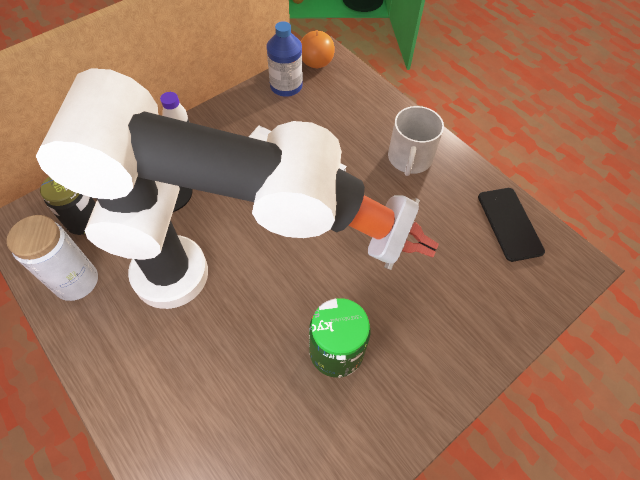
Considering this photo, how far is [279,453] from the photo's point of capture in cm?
67.4

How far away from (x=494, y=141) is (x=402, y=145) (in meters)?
1.238

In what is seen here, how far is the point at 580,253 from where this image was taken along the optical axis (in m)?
0.846

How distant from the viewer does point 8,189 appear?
1.063 meters

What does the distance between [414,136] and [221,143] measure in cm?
54.2

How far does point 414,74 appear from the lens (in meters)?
2.151

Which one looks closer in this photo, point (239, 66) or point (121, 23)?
point (121, 23)

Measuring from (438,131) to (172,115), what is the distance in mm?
483

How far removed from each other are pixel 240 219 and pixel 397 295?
30.7 centimetres

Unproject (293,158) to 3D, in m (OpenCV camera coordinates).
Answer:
(-0.029, -0.089, 0.527)

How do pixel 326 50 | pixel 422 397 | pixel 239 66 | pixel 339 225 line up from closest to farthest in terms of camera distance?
pixel 339 225, pixel 422 397, pixel 326 50, pixel 239 66

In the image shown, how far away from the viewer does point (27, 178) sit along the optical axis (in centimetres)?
107.5

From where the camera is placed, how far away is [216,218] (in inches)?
34.19

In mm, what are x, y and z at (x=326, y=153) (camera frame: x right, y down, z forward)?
(7, -97, 545)

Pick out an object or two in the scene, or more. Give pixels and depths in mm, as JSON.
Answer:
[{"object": "phone", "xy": [511, 225], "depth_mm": 863}]

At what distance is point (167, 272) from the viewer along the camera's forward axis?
73.0cm

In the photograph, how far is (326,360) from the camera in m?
0.662

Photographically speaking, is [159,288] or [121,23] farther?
[121,23]
